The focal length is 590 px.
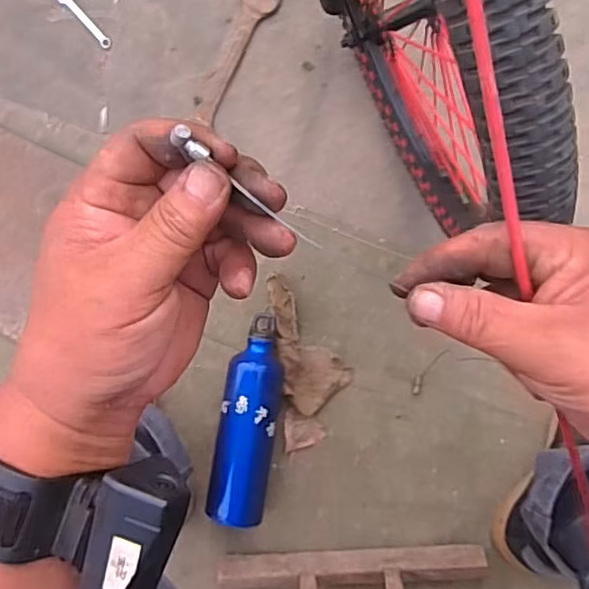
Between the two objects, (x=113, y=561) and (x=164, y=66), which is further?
(x=164, y=66)

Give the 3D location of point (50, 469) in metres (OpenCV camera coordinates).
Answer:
(-0.102, 0.071, 0.245)

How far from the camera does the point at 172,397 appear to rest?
0.766 metres

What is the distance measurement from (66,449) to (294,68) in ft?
2.153

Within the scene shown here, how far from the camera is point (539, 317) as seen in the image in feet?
0.792

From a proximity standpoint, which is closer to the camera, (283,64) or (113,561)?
(113,561)

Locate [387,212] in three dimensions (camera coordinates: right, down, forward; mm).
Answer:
(119, -109, 767)

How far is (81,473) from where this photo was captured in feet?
0.841

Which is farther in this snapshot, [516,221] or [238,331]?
[238,331]

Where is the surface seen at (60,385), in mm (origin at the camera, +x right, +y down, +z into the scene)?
(-94, 36, 234)

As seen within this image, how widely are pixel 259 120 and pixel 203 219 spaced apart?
1.925ft

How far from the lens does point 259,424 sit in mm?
716

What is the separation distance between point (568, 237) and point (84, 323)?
197 millimetres

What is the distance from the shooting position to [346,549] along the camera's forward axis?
760 mm

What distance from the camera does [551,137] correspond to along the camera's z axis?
0.331 m

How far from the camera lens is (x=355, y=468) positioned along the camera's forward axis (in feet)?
2.523

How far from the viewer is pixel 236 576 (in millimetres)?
740

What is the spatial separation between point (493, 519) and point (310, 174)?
1.561 feet

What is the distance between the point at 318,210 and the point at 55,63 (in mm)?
435

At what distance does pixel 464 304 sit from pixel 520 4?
0.522 ft

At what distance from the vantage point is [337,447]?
0.773m
